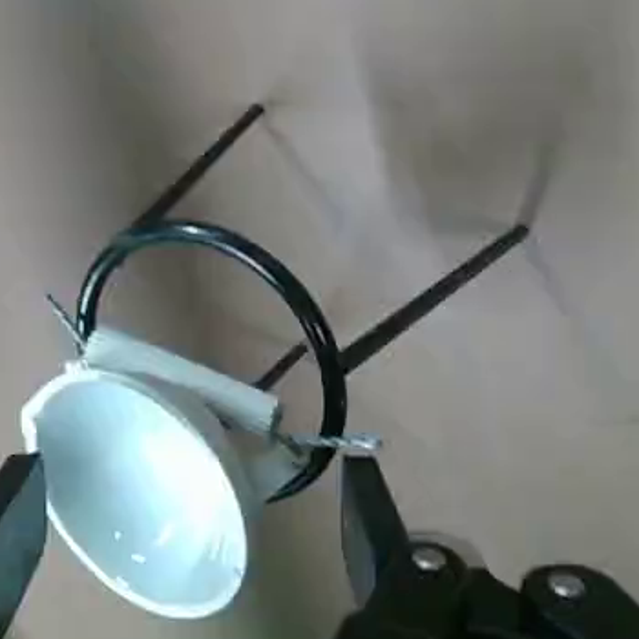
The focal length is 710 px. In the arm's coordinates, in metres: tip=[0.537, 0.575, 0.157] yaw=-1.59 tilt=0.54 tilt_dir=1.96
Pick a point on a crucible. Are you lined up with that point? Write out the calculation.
Crucible: pixel (139, 499)
Going straight down, the gripper lands at: (219, 455)
Error right in the picture ≈ -0.024 m
Error up in the picture ≈ -0.021 m
Picture right, in the arm's axes = (cos(yaw), sin(yaw)) = (cos(-1.59), sin(-1.59)) = (-0.019, -1.000)
Picture up, in the arm's axes = (-sin(yaw), cos(yaw)) = (1.000, -0.019)
Move = error right × picture right + error up × picture up = -0.024 × (-0.019, -1.000) + (-0.021) × (1.000, -0.019) = (-0.021, 0.024) m
Target = tip + move = (0.537, 0.575) + (-0.021, 0.024) = (0.516, 0.599) m
Length of the move = √((-0.021)² + 0.024²) = 0.032 m
Lined up (within 0.02 m)? 0.032 ≥ 0.02, so no
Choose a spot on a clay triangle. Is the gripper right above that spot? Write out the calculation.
Clay triangle: pixel (181, 371)
Going straight down, the gripper lands at: (219, 455)
Error right in the picture ≈ -0.019 m
Error up in the picture ≈ 0.010 m
Picture right, in the arm's axes = (cos(yaw), sin(yaw)) = (cos(-1.59), sin(-1.59)) = (-0.019, -1.000)
Picture up, in the arm's axes = (-sin(yaw), cos(yaw)) = (1.000, -0.019)
Move = error right × picture right + error up × picture up = -0.019 × (-0.019, -1.000) + 0.010 × (1.000, -0.019) = (0.010, 0.019) m
Target = tip + move = (0.537, 0.575) + (0.010, 0.019) = (0.547, 0.594) m
Length of the move = √(0.010² + 0.019²) = 0.021 m
Lined up (within 0.02 m)? 0.021 ≥ 0.02, so no
